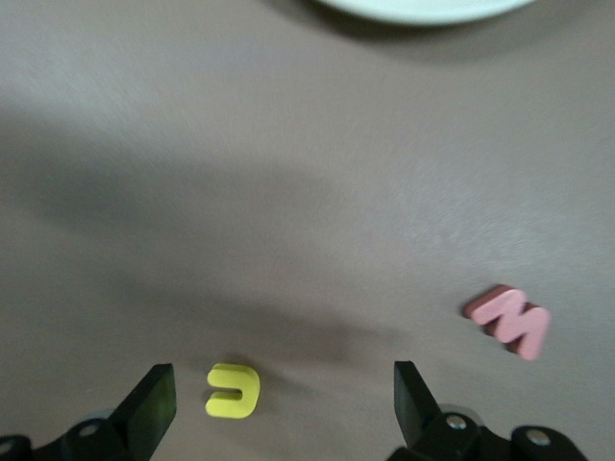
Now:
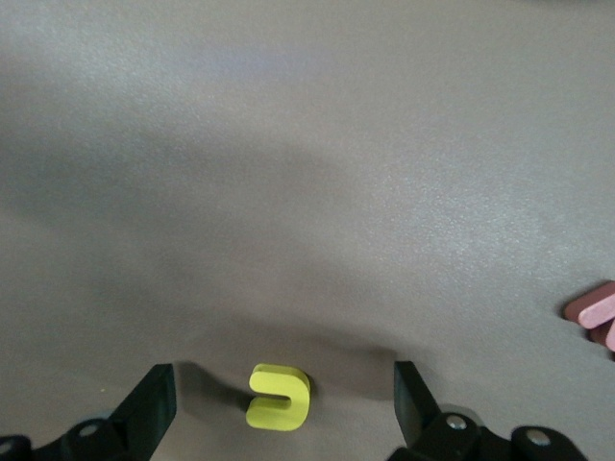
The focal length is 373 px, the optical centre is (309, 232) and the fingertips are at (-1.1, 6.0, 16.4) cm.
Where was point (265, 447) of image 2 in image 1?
[223, 432]
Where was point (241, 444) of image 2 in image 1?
[202, 430]
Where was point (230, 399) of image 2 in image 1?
[193, 392]
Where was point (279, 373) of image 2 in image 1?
[233, 370]
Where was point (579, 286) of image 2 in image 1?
[475, 290]
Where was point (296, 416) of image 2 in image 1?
[247, 406]
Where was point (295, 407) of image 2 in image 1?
[246, 398]
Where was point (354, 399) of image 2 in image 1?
[297, 388]
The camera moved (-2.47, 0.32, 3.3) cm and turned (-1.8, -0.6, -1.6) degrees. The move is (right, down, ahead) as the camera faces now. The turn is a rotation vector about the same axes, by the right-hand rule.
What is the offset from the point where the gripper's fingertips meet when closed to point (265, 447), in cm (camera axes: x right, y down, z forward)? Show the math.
In image 1: (223, 432)
Lens distortion: small
With the camera's turn undone = (223, 432) rotated by (1.8, 0.6, 1.6) degrees = (223, 414)
Disparity in x = 223 - 265 = -42 px
Pixels from centre = 223 - 309 = -86 px
Depth = (focal length * move right - pixels from centre * move ahead) / disparity = (373 * (-2.47) - (-86) * 3.3) / (-42) = (-921.31 - (-283.8)) / (-42) = -637.51 / (-42) = 15.2 cm
Right of the camera = (x - centre x) * depth / focal length = (265 - 309) * 15.2 / 373 = -1.8 cm
Down from the camera = (y - centre y) * depth / focal length = (447 - 232) * 15.2 / 373 = 8.8 cm
Offset = (right, down, depth) - fingertips = (-1.8, 8.8, 15.2) - (-1.1, 6.0, 16.4) = (-0.7, 2.8, -1.2) cm
Between the fingers? no
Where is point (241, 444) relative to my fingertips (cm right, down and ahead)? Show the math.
In image 1: (202, 430)
Lens distortion: small
With the camera's turn undone = (202, 430) rotated by (1.8, 0.6, 1.6) degrees = (203, 412)
Disparity in x = 203 - 241 = -38 px
Pixels from centre = 203 - 309 = -106 px
Depth = (focal length * move right - pixels from centre * move ahead) / disparity = (373 * (-2.47) - (-106) * 3.3) / (-38) = (-921.31 - (-349.8)) / (-38) = -571.51 / (-38) = 15.0 cm
Right of the camera = (x - centre x) * depth / focal length = (241 - 309) * 15.0 / 373 = -2.7 cm
Down from the camera = (y - centre y) * depth / focal length = (444 - 232) * 15.0 / 373 = 8.5 cm
Offset = (right, down, depth) - fingertips = (-2.7, 8.5, 15.0) - (-1.1, 6.0, 16.4) = (-1.6, 2.5, -1.4) cm
Between the fingers? no
